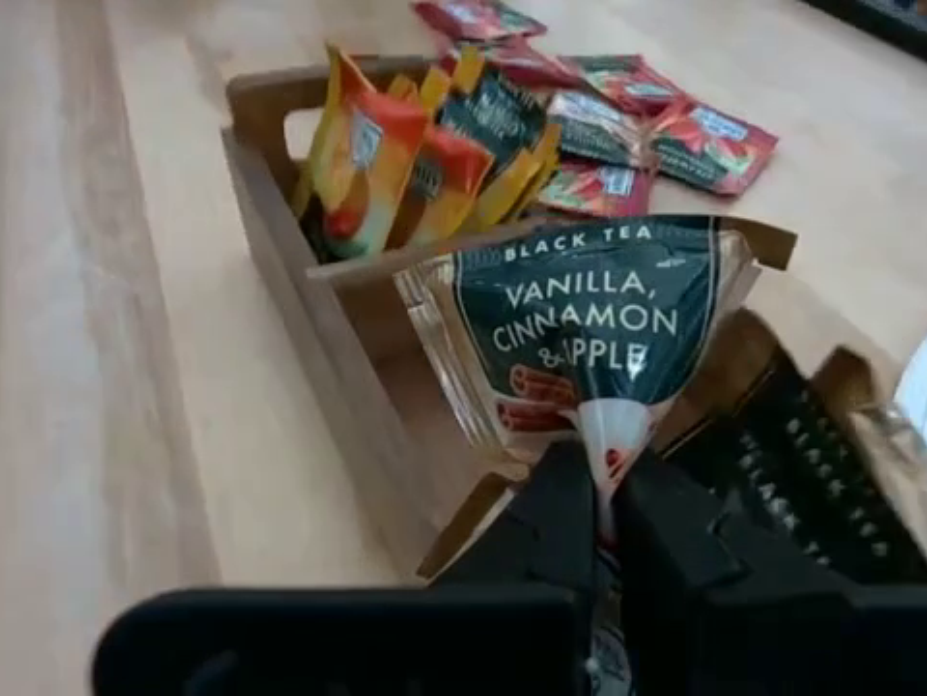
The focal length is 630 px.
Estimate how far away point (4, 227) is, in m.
0.229
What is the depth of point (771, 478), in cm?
11.3
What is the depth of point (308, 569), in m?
0.157
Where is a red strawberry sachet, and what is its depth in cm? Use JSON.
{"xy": [713, 147], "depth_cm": 33.1}
